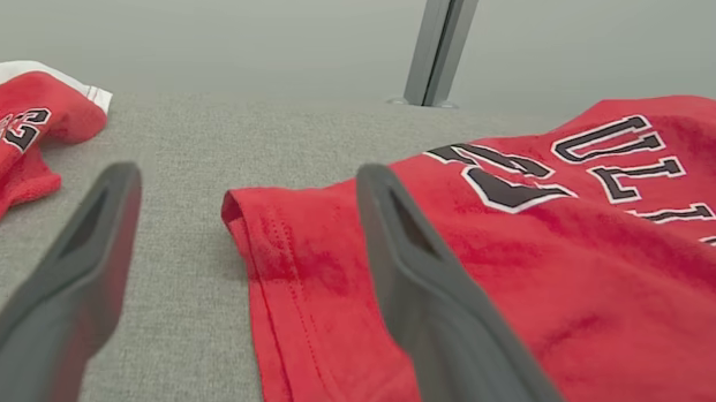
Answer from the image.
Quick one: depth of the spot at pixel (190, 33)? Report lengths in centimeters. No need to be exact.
Roughly 69 centimeters.
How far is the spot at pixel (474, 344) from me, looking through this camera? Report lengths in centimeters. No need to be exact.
Roughly 7 centimeters.
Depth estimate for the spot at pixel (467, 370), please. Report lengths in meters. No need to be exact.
Roughly 0.07 meters.
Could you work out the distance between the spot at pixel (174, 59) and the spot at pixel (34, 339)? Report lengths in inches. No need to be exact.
Roughly 27 inches.
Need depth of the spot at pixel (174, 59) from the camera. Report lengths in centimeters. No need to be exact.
Roughly 70 centimeters.
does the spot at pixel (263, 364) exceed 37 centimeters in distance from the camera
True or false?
False.
